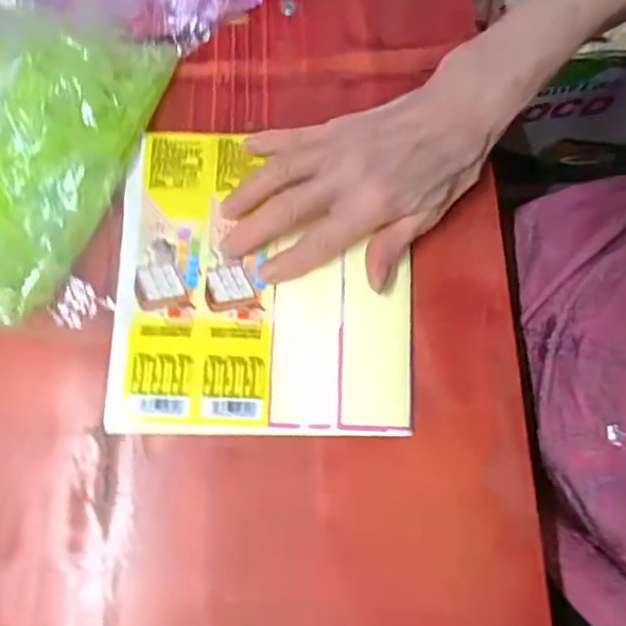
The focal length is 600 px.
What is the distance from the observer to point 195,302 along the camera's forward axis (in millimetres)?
348

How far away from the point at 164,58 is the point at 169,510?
26.7 centimetres

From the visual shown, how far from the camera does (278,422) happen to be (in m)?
0.331

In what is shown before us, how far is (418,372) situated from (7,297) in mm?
215

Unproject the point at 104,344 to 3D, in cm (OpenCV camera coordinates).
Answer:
(-11.8, 1.8, 34.1)

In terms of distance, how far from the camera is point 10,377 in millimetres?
339

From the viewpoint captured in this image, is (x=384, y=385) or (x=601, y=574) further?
(x=601, y=574)

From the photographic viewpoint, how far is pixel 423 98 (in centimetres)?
32.7

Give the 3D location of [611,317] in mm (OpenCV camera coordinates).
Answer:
(172, 3, 347)

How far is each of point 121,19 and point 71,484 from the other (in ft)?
0.901

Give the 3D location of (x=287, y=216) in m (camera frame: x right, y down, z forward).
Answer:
(-0.014, -0.053, 0.330)

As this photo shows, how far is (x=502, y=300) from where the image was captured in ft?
1.117

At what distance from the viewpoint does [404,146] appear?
31.7cm

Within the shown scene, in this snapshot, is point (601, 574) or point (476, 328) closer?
point (476, 328)

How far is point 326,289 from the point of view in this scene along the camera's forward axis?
1.124ft

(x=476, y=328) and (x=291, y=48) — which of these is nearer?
(x=476, y=328)

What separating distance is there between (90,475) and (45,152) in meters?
0.176

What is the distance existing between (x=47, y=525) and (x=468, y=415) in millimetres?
236

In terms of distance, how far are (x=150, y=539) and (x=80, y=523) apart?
0.129 ft

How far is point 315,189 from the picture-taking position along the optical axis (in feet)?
1.064

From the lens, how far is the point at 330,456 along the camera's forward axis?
32.7 centimetres
